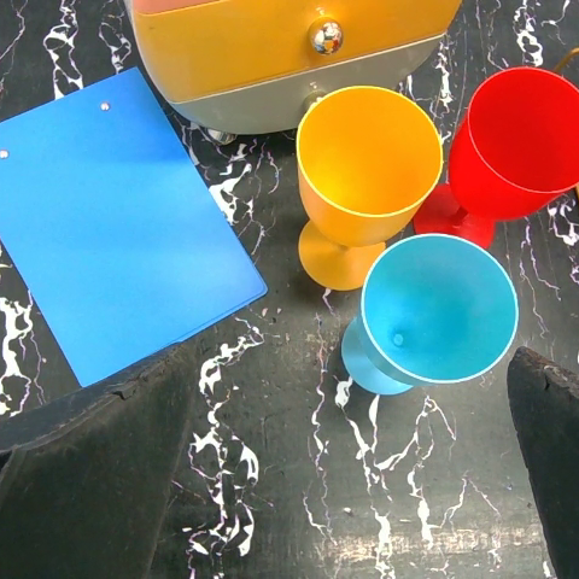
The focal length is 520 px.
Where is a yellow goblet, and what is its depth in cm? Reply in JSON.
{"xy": [369, 144], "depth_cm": 34.3}
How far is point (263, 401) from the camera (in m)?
0.414
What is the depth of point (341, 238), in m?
0.324
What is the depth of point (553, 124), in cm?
34.3
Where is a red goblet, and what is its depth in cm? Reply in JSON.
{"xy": [526, 141], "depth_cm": 36.4}
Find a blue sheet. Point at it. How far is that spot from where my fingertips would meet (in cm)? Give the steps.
Where the fingertips would meet: at (350, 356), depth ≈ 14.9 cm
Blue sheet: at (124, 247), depth ≈ 42.2 cm
Forward = object depth - fingertip depth = 42.2 - 14.9 = 27.3 cm
Right of the fingertips ≈ -18.7 cm
Down from the fingertips ≈ -5.6 cm
Total distance = sqrt(forward^2 + right^2 + down^2) = sqrt(27.3^2 + (-18.7)^2 + (-5.6)^2) = 33.6 cm
